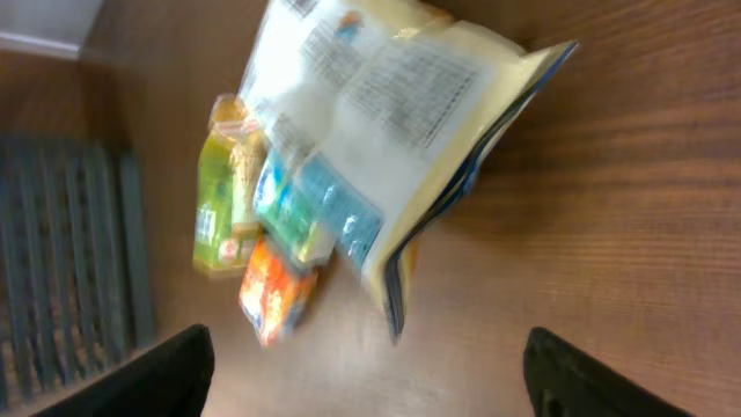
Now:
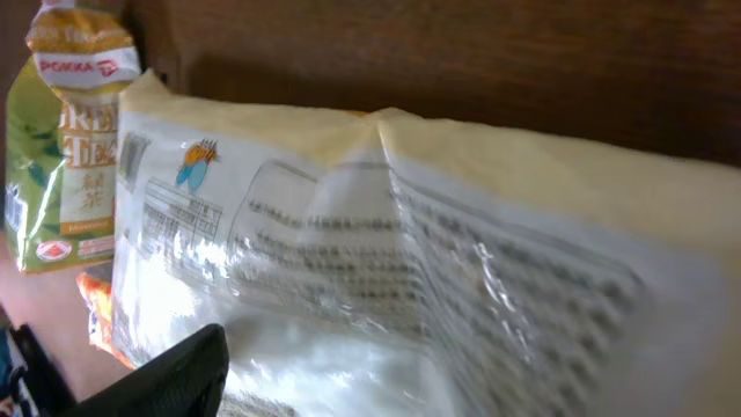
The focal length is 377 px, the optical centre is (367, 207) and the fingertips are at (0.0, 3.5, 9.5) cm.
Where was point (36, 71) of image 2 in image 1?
[218, 132]
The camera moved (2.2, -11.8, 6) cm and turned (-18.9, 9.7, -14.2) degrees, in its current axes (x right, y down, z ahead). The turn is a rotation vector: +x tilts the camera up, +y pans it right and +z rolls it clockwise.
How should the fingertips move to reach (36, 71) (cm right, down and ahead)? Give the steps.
Same point in image 1: (218, 132)
Lens distortion: small
With the camera's turn undone = (218, 132) rotated by (18.9, -9.7, 14.2) degrees = (154, -81)
Disparity in y = -81 - 71 = -152 px
Pixels from centre = -81 - 207 = -288 px
Depth = (focal length × move down - pixels from centre × move ahead) / disparity = (377 × (-11.8) - (-288) × 6) / (-152) = (-4448.6 - (-1728)) / (-152) = -2720.6 / (-152) = 17.9 cm
Right of the camera ≈ -15.9 cm
Down from the camera ≈ -6.5 cm
Offset = (right, down, depth) - fingertips = (-15.9, -6.5, 17.9) - (0.0, 3.5, 9.5) = (-15.9, -10.0, 8.4) cm
Between the fingers? no
